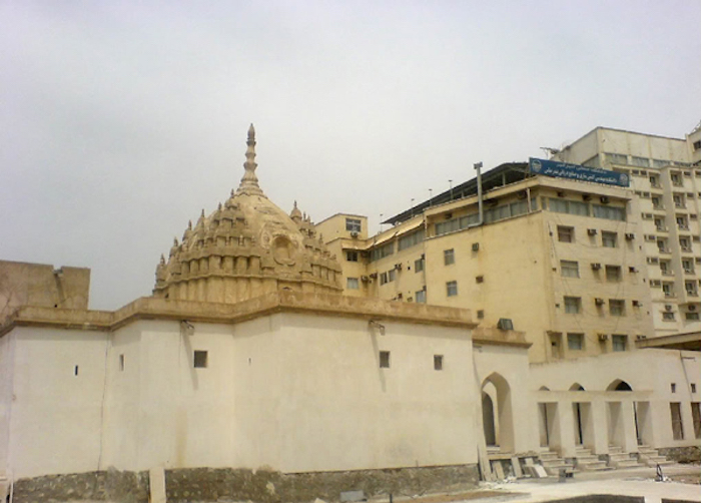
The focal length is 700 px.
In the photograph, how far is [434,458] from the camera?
2398 cm

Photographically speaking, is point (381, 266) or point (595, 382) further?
point (381, 266)

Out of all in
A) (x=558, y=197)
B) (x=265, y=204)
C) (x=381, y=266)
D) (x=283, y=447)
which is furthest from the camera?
(x=381, y=266)

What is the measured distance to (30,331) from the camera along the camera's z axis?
22.9 metres

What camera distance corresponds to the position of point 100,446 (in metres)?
23.3

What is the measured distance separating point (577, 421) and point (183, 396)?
66.3ft

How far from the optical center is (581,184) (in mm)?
44562

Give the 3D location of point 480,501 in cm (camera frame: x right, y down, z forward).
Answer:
(391, 753, 2100)

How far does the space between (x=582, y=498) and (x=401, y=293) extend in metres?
32.1

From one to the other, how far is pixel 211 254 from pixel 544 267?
2156 centimetres

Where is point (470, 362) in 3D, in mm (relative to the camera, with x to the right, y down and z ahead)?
(4468, 4132, 26031)

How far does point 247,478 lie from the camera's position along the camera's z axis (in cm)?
2183

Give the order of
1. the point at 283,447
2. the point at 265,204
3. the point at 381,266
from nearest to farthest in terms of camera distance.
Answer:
1. the point at 283,447
2. the point at 265,204
3. the point at 381,266

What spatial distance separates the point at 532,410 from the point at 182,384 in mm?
14303

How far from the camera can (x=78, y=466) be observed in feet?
74.9

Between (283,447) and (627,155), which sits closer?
(283,447)

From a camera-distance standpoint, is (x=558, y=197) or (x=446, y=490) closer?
(x=446, y=490)

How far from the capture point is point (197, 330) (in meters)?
23.3

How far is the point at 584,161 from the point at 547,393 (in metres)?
32.2

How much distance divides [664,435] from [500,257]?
15.0 m

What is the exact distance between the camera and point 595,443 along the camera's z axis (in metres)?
29.8

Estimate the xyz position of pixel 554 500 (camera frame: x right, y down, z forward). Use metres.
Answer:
(5.80, 7.09, 19.86)

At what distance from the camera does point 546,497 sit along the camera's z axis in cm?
2108
